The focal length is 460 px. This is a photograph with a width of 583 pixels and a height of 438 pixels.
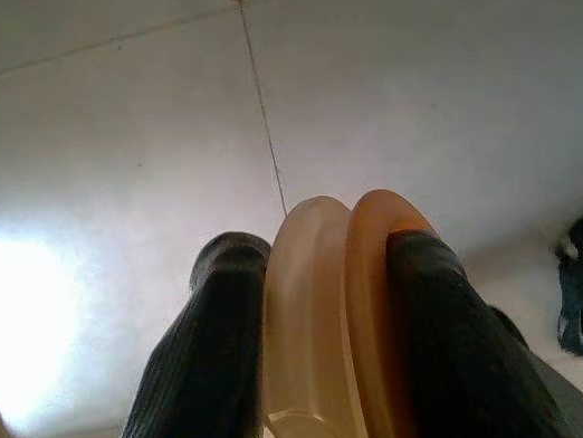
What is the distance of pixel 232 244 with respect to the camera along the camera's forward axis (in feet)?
0.29

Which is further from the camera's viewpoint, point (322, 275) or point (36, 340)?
point (36, 340)

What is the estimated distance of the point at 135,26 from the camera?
0.62 m

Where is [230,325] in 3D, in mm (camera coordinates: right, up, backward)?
(-9, -15, -64)

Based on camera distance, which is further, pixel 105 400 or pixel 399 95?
pixel 105 400

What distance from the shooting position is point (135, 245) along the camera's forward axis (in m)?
0.66

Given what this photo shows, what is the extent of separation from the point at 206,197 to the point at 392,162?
0.26m

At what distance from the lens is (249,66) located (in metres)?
0.60

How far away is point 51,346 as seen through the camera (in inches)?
27.78

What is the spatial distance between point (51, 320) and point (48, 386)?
0.368ft

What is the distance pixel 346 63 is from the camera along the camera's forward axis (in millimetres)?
591

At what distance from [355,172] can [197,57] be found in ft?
0.86

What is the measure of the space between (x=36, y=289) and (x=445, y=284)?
758 mm

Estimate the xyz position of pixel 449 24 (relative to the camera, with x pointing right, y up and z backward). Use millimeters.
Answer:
(198, 244, -573)

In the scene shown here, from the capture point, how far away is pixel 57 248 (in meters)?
0.68

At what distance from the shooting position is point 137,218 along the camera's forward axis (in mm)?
656

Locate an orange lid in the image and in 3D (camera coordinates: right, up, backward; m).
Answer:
[375, 341], at (0.013, -0.019, -0.069)

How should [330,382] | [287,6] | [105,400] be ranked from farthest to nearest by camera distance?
[105,400] > [287,6] > [330,382]
